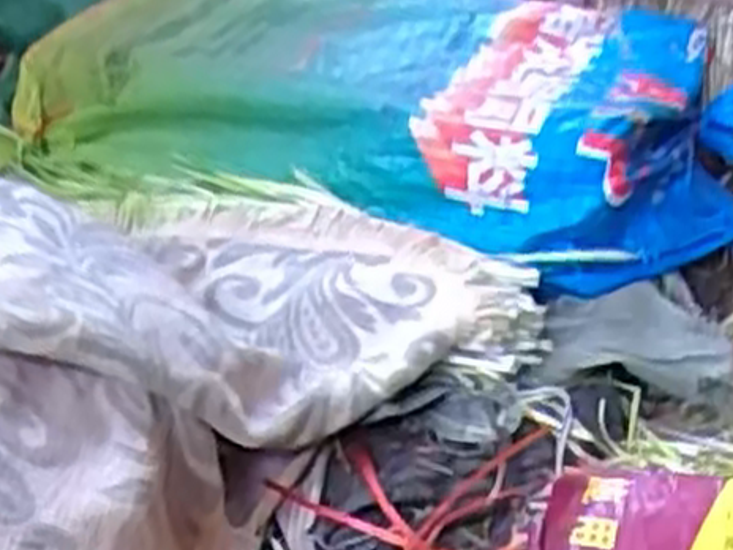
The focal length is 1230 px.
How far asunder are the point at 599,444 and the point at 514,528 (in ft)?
0.37

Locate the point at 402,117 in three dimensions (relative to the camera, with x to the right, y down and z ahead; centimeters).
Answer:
(3.2, -13.9, 109.3)

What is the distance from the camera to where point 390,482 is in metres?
0.89

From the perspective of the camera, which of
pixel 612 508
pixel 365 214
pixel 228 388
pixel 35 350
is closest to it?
pixel 612 508

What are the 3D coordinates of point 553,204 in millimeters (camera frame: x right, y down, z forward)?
(162, -61, 1061)

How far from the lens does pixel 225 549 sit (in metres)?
0.85

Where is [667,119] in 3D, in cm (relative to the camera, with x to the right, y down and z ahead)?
(26.6, -13.8, 108.1)

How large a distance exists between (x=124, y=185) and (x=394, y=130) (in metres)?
0.30

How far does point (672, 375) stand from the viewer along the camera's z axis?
96.0 cm

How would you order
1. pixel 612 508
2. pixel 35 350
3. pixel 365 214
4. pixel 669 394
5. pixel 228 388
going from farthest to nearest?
pixel 365 214 → pixel 669 394 → pixel 228 388 → pixel 35 350 → pixel 612 508

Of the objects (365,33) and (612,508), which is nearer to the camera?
(612,508)

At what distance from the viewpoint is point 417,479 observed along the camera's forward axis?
0.89 meters

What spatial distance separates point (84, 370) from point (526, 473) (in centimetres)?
32.9

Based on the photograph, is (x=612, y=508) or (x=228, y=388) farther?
(x=228, y=388)

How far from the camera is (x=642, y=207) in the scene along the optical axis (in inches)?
42.36

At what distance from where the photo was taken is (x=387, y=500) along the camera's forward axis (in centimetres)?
87.0

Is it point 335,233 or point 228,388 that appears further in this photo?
point 335,233

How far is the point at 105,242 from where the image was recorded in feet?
2.96

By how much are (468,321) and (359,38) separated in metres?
0.35

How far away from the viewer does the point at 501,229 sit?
1.08m

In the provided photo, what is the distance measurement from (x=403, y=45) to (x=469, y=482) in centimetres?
46.5

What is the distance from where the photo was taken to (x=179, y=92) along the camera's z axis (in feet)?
3.87

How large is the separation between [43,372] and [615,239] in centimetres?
51.6
